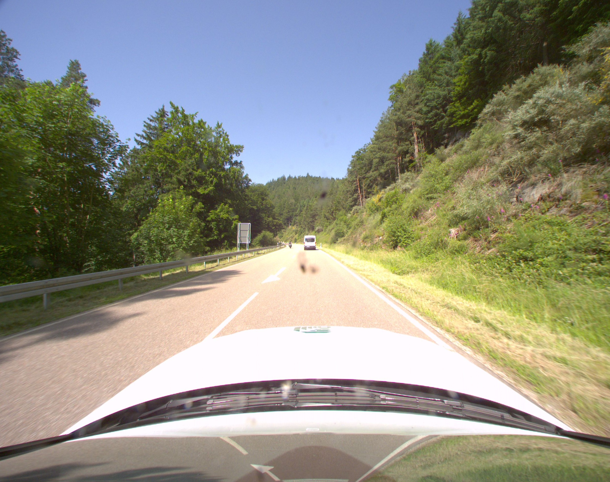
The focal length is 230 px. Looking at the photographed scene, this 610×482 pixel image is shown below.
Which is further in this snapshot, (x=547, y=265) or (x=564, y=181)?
(x=564, y=181)

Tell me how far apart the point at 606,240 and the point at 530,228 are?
2450 mm

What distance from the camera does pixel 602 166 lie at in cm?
822

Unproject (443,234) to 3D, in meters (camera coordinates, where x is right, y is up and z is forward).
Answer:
(7.48, 0.29, 12.74)

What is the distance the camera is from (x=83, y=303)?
5.87 metres

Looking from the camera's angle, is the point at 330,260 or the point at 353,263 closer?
the point at 353,263

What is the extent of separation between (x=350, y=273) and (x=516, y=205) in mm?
7563

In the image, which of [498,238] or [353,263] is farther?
[353,263]

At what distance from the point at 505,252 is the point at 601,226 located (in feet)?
7.64

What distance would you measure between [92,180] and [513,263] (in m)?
21.5

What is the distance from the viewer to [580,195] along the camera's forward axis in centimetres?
761

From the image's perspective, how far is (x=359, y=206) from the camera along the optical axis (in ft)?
258

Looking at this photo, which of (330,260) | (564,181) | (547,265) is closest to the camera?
(547,265)

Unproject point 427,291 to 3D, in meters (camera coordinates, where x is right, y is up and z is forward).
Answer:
(3.40, -1.46, 6.56)

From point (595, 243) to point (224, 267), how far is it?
1533 centimetres

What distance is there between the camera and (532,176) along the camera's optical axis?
10804 millimetres

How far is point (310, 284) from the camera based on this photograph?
8065 millimetres

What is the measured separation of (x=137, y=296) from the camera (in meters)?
6.77

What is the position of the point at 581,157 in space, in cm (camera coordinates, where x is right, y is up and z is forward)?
(1130, 336, 949)

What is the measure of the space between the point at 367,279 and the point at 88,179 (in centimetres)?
1705

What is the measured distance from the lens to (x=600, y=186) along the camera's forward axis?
7470 mm

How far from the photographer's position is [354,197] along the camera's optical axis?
70.9 meters

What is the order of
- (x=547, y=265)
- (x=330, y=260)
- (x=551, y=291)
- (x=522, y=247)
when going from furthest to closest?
1. (x=330, y=260)
2. (x=522, y=247)
3. (x=547, y=265)
4. (x=551, y=291)
